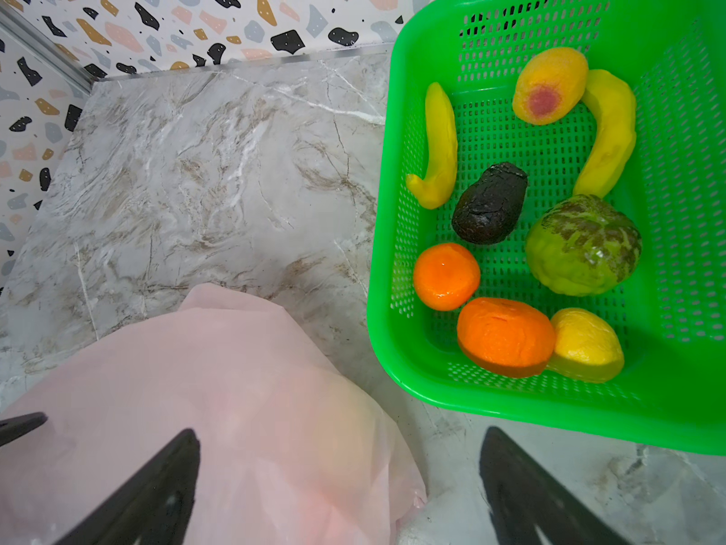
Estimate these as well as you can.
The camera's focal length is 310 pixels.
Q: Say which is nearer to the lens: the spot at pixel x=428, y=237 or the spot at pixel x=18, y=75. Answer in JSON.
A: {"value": "spot at pixel x=428, y=237"}
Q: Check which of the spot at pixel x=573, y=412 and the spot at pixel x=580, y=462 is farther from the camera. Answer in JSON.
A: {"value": "spot at pixel x=580, y=462"}
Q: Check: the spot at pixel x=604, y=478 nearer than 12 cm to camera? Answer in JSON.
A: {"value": false}
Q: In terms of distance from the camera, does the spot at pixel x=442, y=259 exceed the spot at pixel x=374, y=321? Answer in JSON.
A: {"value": true}
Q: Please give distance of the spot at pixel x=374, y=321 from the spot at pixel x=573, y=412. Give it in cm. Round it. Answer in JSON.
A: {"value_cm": 14}
